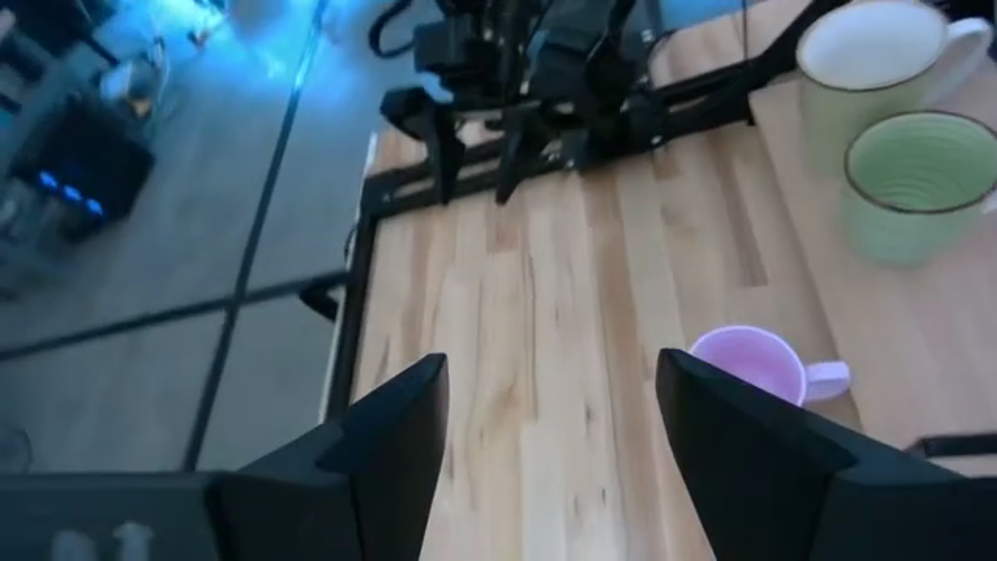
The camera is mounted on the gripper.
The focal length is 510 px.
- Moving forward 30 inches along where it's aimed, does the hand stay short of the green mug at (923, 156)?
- No
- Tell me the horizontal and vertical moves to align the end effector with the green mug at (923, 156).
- Right by 12 inches, up by 1 inch
